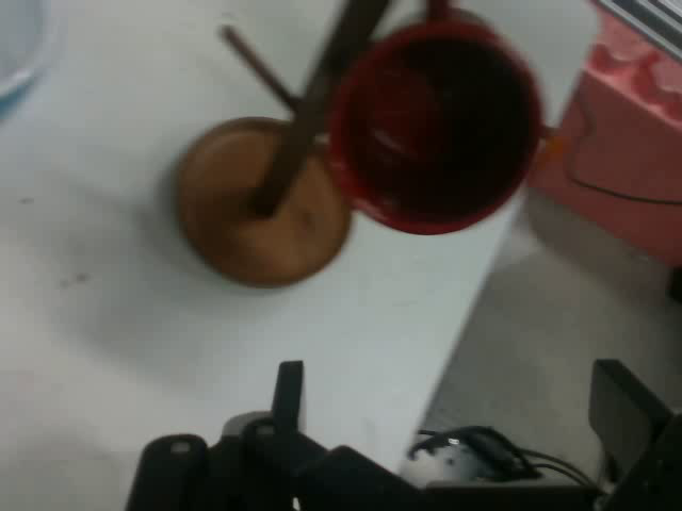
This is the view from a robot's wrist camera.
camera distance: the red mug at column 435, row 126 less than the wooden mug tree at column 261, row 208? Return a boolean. True
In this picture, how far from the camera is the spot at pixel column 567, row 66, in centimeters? Its depth is about 69.4 centimeters.
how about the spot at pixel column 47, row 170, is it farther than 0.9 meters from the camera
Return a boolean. False
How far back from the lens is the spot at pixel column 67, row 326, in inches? Somewhere near 17.4 inches.
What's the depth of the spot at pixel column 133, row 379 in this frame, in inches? Close to 17.4 inches.
